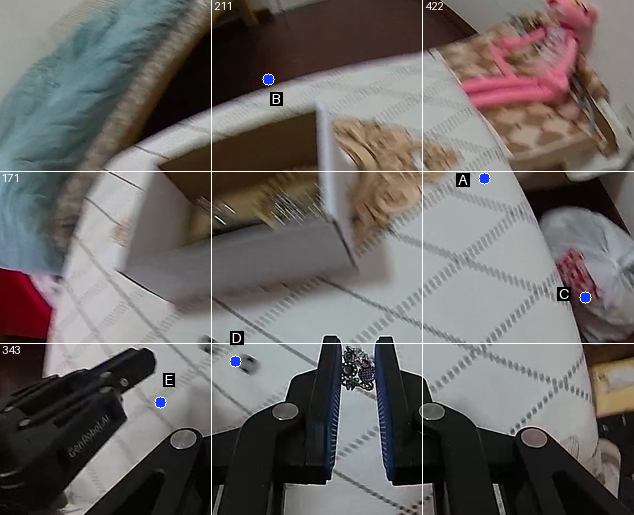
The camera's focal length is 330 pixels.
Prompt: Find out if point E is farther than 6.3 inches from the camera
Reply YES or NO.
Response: YES

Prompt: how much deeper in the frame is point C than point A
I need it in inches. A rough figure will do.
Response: 6 inches

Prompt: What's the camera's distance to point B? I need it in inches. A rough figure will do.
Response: 54 inches

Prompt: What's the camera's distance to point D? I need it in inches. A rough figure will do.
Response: 10 inches

